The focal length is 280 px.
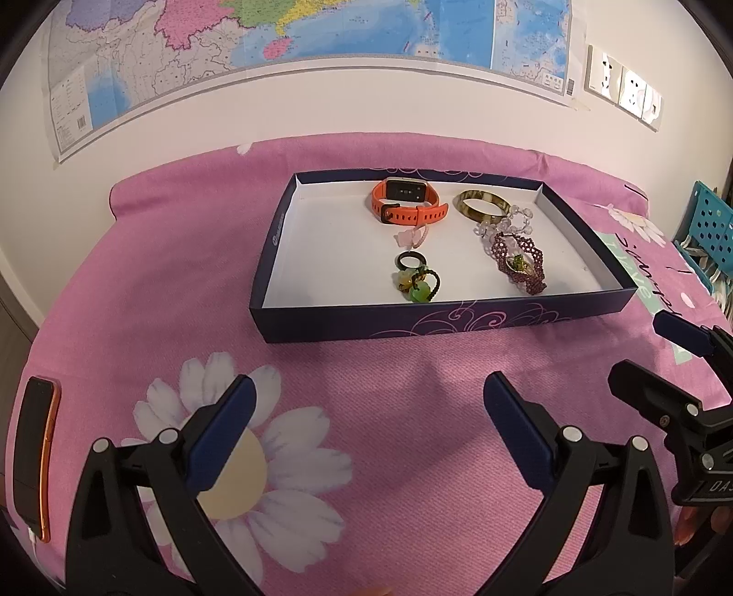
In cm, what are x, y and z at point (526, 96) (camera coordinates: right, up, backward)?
(22.8, 29.0, -28.4)

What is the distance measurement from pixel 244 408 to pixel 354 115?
359mm

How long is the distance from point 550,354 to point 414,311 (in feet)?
0.336

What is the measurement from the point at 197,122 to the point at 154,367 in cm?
34.3

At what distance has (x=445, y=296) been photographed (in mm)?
191

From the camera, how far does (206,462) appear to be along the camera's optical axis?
0.061 metres

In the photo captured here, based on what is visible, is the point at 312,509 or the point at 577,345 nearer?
the point at 312,509

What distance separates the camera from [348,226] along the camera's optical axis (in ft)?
0.804

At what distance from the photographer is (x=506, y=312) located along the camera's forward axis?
15.9 centimetres

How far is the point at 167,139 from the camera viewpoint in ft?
0.962

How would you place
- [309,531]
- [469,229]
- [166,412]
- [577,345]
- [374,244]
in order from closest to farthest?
1. [309,531]
2. [166,412]
3. [577,345]
4. [374,244]
5. [469,229]

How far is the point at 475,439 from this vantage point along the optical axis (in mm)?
125

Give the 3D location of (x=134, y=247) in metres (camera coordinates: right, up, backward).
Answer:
(-0.276, 0.057, -0.241)

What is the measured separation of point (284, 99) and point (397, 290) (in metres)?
0.299

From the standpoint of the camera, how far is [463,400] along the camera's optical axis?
5.54 inches

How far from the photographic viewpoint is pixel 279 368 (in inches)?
6.03

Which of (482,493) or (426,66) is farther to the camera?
(426,66)
